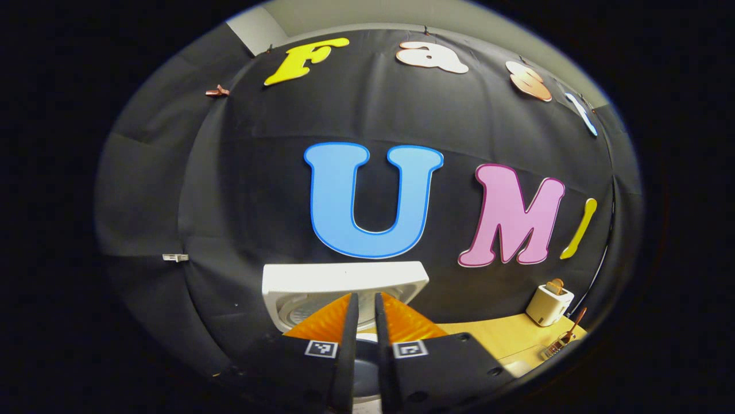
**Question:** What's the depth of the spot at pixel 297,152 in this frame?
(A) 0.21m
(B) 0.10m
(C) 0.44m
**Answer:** (C) 0.44m

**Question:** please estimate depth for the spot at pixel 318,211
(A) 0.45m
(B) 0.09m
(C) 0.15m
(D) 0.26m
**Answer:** (A) 0.45m

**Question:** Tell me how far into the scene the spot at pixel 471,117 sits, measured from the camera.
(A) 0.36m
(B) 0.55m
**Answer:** (A) 0.36m

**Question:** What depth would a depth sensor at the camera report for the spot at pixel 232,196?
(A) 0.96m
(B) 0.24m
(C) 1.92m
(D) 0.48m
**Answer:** (D) 0.48m

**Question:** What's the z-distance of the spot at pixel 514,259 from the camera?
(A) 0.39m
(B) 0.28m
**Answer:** (A) 0.39m

